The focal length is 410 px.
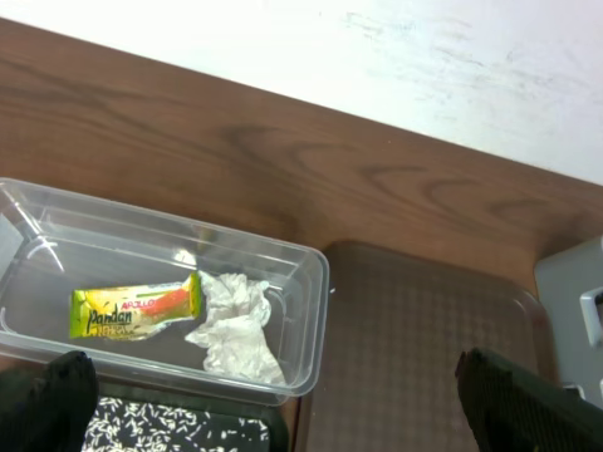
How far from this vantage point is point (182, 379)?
1.292ft

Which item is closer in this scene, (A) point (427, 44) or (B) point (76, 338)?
(B) point (76, 338)

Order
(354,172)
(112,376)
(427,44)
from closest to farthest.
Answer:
(112,376)
(427,44)
(354,172)

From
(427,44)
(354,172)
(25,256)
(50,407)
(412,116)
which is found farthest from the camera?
(412,116)

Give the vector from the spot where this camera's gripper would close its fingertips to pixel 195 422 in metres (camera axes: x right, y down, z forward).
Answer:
(-0.096, 0.157, 0.292)

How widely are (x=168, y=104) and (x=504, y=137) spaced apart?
0.501 meters

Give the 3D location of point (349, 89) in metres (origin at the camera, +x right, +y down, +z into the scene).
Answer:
(0.069, -0.197, 0.595)

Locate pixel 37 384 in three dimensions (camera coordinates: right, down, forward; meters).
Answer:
(-0.048, 0.029, 0.071)

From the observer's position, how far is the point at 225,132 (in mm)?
561

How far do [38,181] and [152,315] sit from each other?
8.77 inches

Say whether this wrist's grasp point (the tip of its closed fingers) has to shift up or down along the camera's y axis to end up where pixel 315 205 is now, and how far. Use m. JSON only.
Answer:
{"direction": "up", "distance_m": 0.061}

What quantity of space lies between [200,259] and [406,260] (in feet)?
0.857

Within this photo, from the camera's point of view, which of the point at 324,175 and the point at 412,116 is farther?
the point at 412,116

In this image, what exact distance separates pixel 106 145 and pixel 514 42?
520 mm

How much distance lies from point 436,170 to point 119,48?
1.653ft

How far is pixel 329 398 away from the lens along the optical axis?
1.415 feet

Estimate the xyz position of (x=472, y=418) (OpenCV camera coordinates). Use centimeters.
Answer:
(3.8, 4.3, 9.3)

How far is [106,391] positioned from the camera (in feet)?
1.244

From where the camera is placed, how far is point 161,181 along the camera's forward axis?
0.502 metres

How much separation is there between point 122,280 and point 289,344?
19.2cm

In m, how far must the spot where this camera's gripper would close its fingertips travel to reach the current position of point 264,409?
0.349

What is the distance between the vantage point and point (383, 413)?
0.439 m

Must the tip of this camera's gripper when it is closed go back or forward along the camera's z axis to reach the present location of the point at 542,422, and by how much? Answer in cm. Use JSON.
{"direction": "back", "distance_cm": 2.4}

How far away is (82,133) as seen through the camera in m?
0.505

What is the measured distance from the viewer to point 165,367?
30.5 centimetres

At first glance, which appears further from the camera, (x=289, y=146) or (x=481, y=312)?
(x=289, y=146)

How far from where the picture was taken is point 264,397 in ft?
1.342
